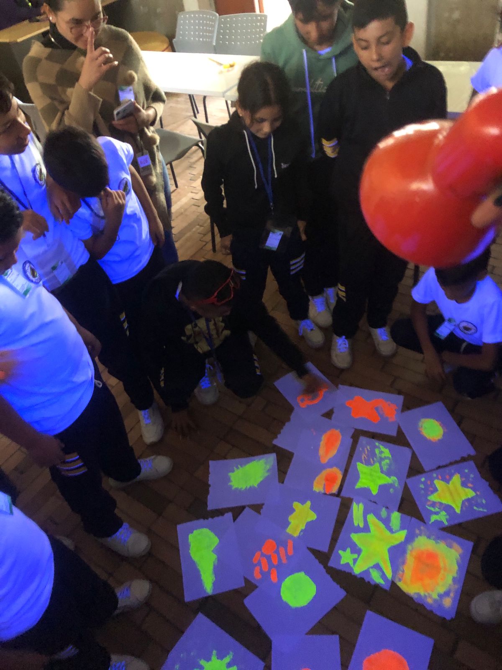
[request] Quick check: width of the paper with green star painting at (371, 542), in m? Return JSON.
[reply] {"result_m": 0.22}
[request] For the paper with orange splatter at (434, 568), is its width over 0.5 m? Return JSON.
[reply] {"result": false}
[request] Please check if the paper with green blob at (209, 557)'s width goes beyond 0.15 m. Return JSON.
[reply] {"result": true}
[request] please estimate depth for the paper with green blob at (209, 557)
Measure in m. Return JSON.
[reply] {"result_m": 1.70}
